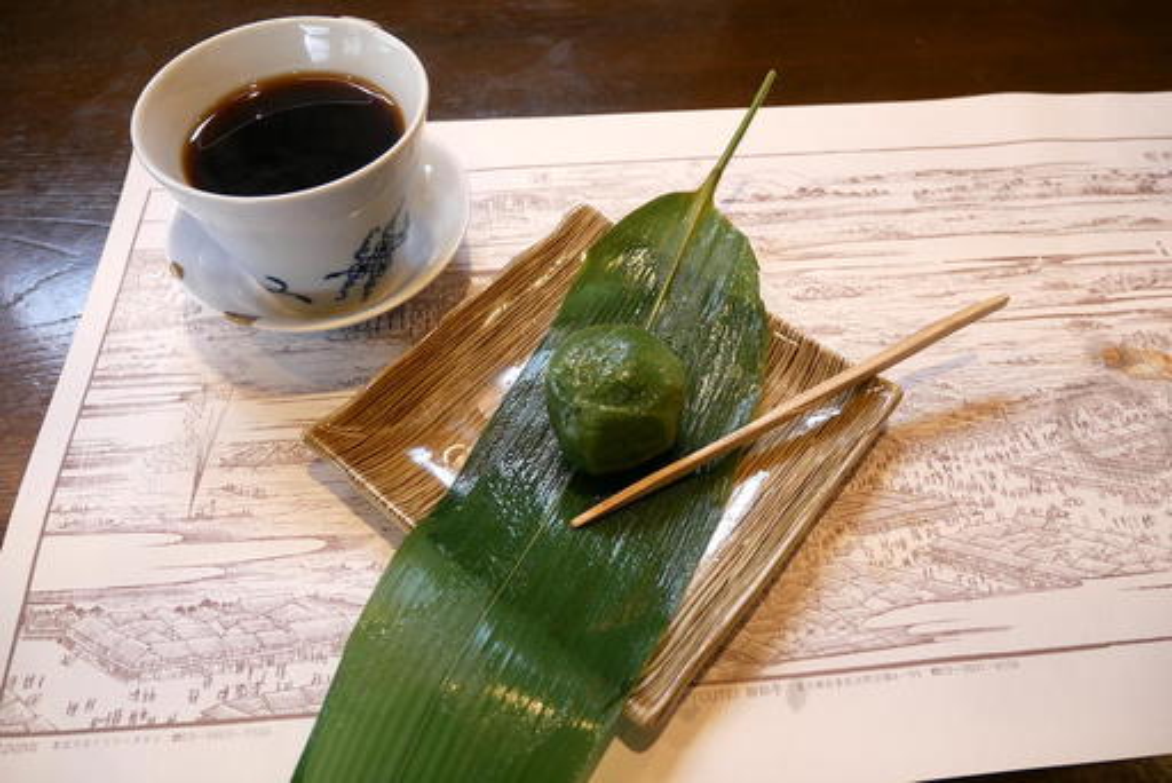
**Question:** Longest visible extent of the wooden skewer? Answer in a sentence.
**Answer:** Along its longest axis, the wooden skewer measures 5.2 inches.

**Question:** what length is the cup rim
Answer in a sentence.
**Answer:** The longest measurement of the cup rim is around 3.2 inches.

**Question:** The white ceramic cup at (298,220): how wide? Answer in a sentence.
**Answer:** For the white ceramic cup at (298,220), the width is 3.3 inches.

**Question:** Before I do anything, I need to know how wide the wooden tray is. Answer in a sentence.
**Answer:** The width across the wooden tray works out to 4.9 inches.

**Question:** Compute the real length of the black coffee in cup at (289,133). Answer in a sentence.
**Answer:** The length of the black coffee in cup at (289,133) is about 2.5 inches.

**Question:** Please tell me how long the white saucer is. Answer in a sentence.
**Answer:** Taking its longest dimension, the white saucer measures about 3.4 inches.

